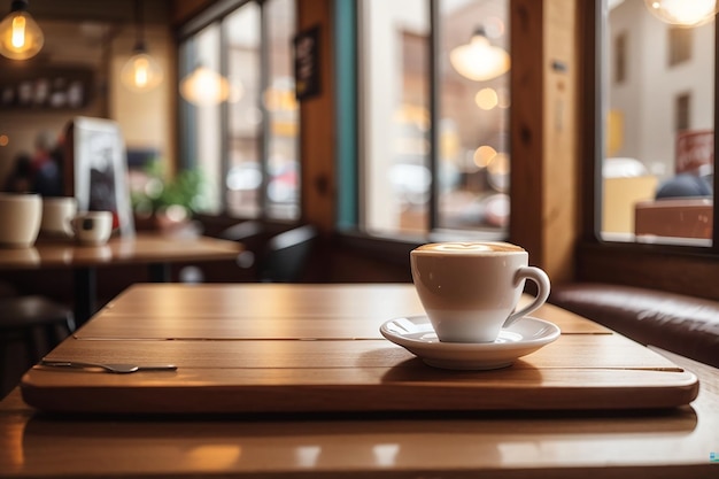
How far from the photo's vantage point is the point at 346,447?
64 centimetres

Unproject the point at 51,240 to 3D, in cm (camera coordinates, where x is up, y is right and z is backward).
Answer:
(0, -126, -290)

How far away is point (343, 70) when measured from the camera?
4.66 m

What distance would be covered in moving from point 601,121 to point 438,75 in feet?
3.93

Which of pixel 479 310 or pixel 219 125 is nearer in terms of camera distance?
pixel 479 310

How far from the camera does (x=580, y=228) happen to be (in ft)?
9.55

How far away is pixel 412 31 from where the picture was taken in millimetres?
5434

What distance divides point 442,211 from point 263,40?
287cm

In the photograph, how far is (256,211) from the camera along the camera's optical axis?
6.80 metres

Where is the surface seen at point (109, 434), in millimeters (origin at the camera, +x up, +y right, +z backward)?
(-185, -237, -676)

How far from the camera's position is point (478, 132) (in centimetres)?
826

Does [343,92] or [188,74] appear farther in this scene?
[188,74]

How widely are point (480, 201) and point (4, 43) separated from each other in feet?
16.0

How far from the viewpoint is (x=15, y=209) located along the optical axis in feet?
8.25

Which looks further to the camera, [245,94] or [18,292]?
[245,94]

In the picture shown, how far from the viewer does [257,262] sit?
526 cm

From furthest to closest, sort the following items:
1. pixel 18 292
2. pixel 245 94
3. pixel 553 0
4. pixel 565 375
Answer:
pixel 245 94, pixel 18 292, pixel 553 0, pixel 565 375

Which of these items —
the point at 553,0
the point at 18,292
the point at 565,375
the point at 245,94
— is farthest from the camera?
the point at 245,94

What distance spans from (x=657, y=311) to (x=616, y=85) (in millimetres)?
1407

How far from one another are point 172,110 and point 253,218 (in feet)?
8.66

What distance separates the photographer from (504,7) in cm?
321

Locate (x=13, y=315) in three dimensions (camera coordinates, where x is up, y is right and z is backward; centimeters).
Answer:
(-27, -125, -257)

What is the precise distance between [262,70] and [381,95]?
5.74 feet
